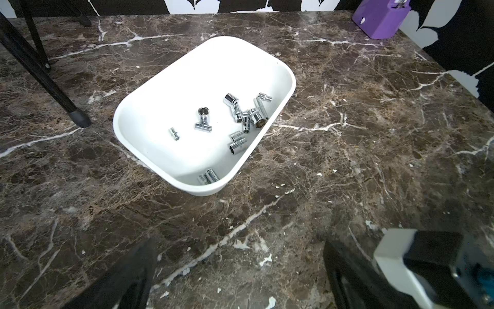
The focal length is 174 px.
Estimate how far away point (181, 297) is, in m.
0.18
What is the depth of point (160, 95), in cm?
25.3
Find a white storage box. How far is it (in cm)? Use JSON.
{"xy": [187, 85], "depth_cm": 28.7}
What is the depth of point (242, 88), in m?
0.33
